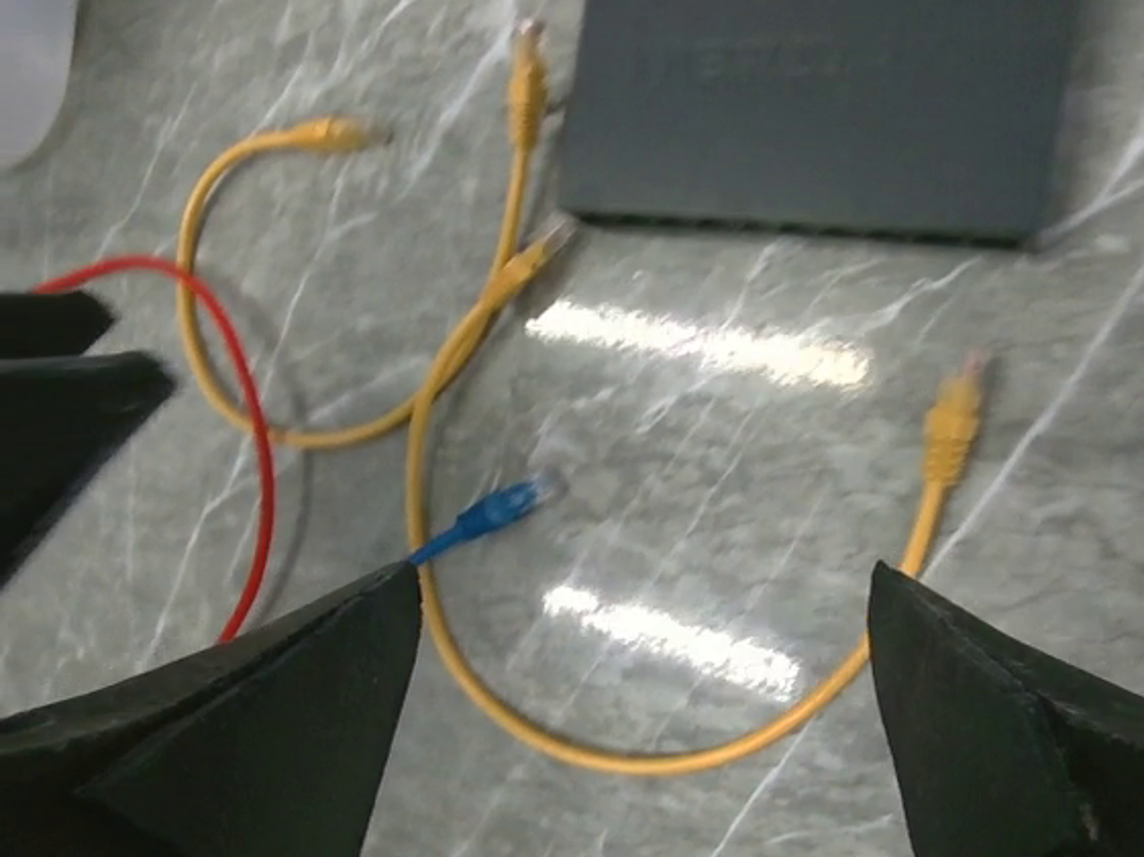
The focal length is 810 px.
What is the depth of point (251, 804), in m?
0.09
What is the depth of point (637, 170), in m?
0.27
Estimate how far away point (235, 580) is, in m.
0.38
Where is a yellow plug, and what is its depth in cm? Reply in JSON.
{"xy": [953, 417], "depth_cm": 24.6}
